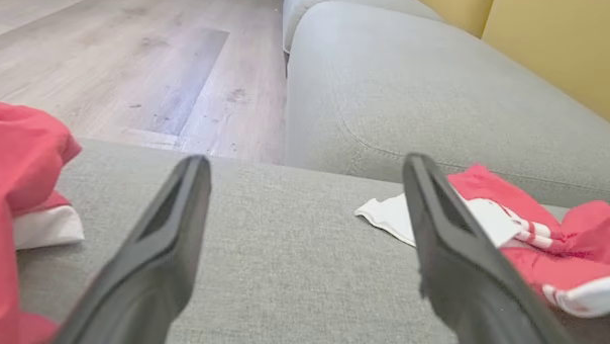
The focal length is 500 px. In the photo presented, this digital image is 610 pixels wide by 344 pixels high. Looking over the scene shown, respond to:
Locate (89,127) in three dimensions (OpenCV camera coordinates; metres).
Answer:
(-0.521, -0.107, 1.187)

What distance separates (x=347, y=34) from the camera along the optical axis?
3.516 ft

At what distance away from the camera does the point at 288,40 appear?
181.4 centimetres

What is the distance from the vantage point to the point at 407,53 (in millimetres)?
970

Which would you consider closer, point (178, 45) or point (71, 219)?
point (71, 219)

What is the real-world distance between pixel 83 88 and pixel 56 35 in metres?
0.499

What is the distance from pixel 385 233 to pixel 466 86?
54.3cm

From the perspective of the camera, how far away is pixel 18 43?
5.233 ft

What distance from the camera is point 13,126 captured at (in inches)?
8.20

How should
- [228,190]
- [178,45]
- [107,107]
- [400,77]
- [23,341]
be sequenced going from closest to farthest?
[23,341], [228,190], [400,77], [107,107], [178,45]

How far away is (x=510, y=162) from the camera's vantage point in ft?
2.091

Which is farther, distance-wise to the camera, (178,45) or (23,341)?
(178,45)

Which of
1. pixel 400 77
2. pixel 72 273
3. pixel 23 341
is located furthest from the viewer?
pixel 400 77

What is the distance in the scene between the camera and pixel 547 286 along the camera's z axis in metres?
0.297

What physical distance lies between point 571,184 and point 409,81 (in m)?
0.281

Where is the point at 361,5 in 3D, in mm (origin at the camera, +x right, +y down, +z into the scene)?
(170, -502, 1458)

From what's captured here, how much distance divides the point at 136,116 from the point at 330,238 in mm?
1092

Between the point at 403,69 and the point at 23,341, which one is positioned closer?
the point at 23,341

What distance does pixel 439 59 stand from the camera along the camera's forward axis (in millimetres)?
972

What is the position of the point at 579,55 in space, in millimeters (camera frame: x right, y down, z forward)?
(615, -261, 1083)

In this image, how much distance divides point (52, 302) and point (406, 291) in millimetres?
188

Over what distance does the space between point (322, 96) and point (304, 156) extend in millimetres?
115

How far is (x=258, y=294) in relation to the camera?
10.58 inches
